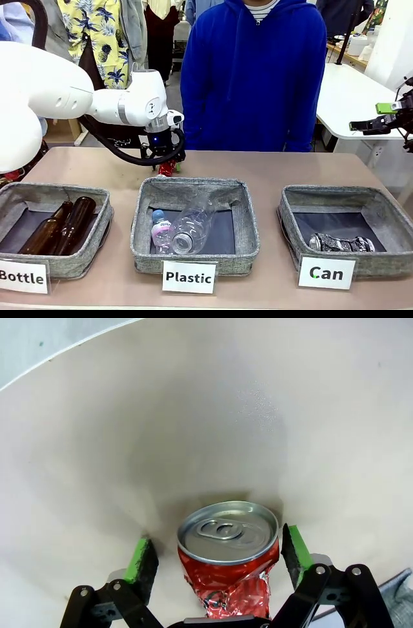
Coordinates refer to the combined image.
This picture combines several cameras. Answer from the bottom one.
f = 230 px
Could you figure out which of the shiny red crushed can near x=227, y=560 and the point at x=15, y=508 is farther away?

The point at x=15, y=508.

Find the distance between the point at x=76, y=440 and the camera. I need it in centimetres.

11.6cm.

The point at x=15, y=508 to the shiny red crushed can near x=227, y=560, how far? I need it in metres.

0.150m.

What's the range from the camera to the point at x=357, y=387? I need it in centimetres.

11.8cm.

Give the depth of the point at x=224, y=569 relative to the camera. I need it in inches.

4.1in.

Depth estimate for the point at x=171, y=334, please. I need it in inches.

4.0in.

